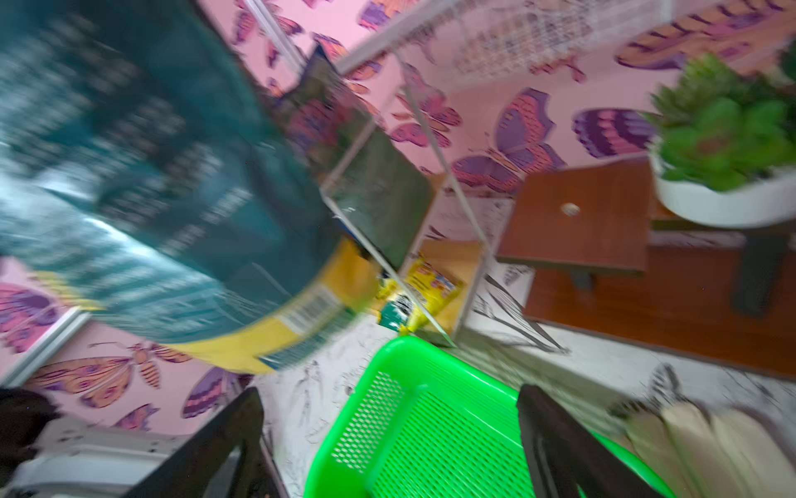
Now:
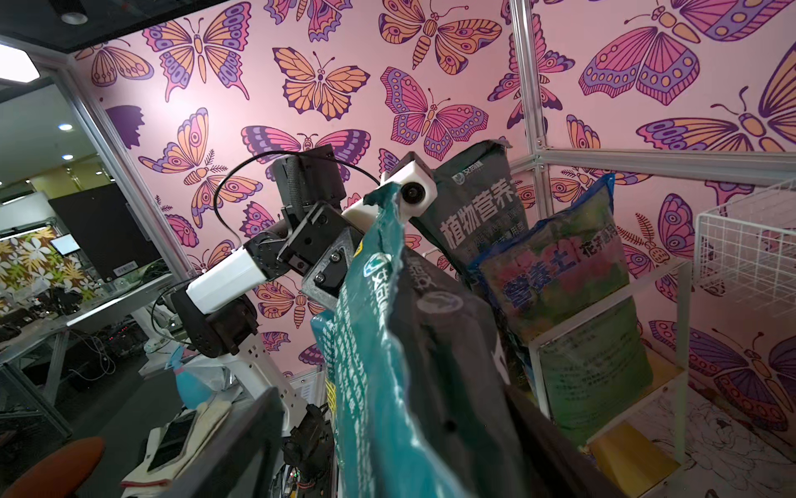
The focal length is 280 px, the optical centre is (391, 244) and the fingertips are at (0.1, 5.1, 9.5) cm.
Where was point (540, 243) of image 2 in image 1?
[284, 114]
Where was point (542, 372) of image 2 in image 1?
[343, 213]
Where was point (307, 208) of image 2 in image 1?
out of view
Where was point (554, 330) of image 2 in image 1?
[331, 174]
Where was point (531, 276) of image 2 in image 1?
[297, 146]
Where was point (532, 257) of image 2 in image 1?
[288, 130]
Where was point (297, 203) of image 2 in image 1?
out of view
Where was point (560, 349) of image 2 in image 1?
[345, 188]
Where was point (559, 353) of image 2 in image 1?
[346, 192]
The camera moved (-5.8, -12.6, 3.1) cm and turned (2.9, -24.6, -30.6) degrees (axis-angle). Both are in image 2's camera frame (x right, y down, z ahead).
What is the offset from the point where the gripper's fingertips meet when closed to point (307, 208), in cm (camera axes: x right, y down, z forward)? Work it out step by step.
Match in image 1: out of view, so can't triangulate
Depth ~ 29.0 cm
Right of the camera ~ -8.6 cm
Down from the camera ~ -3.5 cm
From the fingertips = (right, down, depth) - fingertips = (-8.6, -3.5, 29.0) - (0.1, 5.1, 9.5) = (-8.7, -8.6, 19.5) cm
Would closing now pinch that exact spot? no
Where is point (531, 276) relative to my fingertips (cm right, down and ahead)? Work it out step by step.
Match in image 1: (297, 146)
Lens distortion: small
Corrected for the turn = (297, 146) rotated by (-2.9, 24.6, 30.6) degrees = (473, 160)
Disparity in y = 160 - 276 = -116 px
Pixels from centre = 160 - 244 = -84 px
Depth = (focal length * move down - pixels from centre * move ahead) / disparity = (280 * (-12.6) - (-84) * 3.1) / (-116) = (-3528 - (-260.4)) / (-116) = -3267.6 / (-116) = 28.2 cm
Right of the camera ~ 14.2 cm
Down from the camera ~ 3.1 cm
From the fingertips = (right, down, depth) - fingertips = (14.2, 3.1, 28.2) - (0.1, 5.1, 9.5) = (14.1, -2.0, 18.7) cm
Would closing now pinch that exact spot? no
